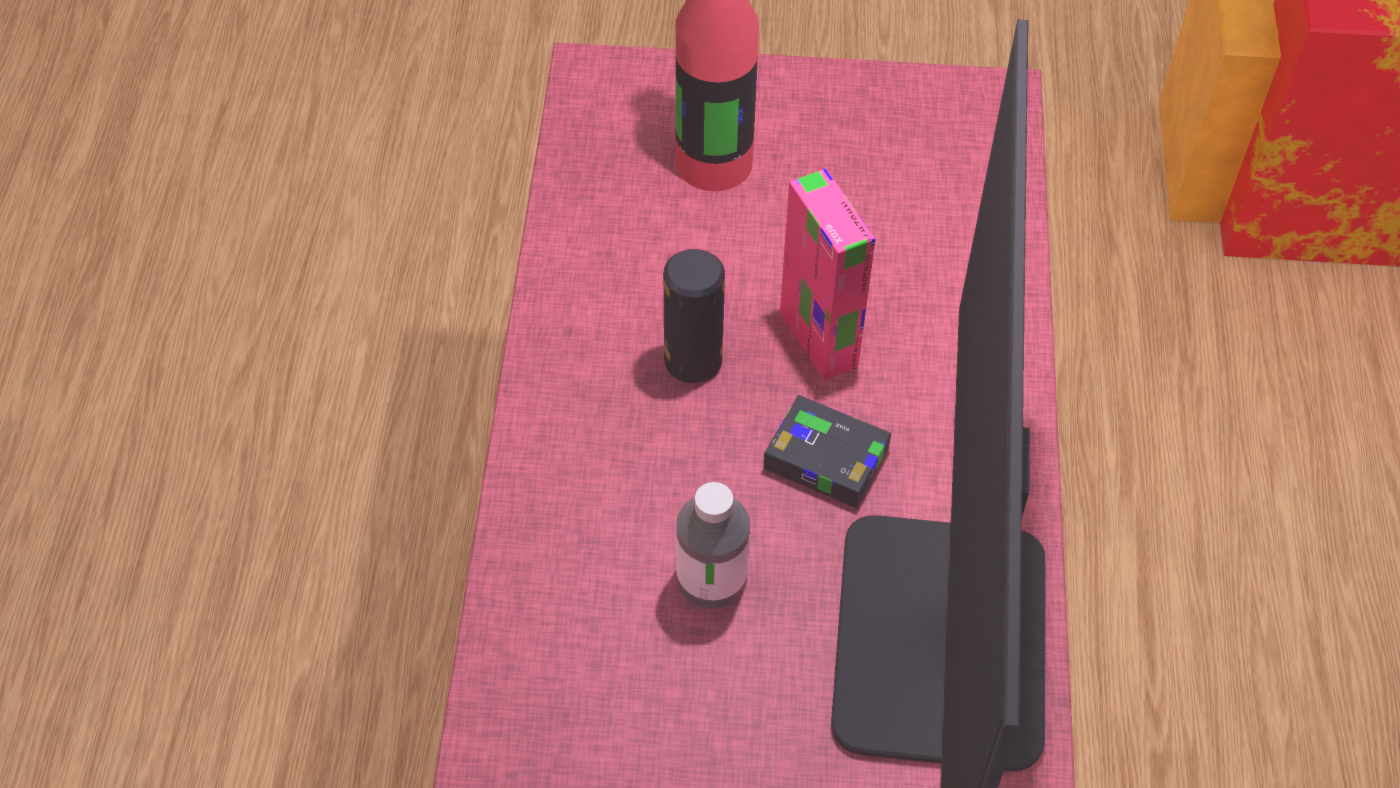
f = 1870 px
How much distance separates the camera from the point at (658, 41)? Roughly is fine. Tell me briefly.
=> It's 3.3 m away.
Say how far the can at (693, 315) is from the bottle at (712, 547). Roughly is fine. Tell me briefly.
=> About 0.2 m, straight-line.
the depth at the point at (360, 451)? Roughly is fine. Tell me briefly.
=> About 2.8 m.
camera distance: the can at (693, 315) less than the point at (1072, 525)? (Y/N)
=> Y
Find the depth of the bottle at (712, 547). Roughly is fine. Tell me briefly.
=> Roughly 1.5 m.
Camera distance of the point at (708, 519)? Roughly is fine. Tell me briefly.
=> The depth is 1.5 m.
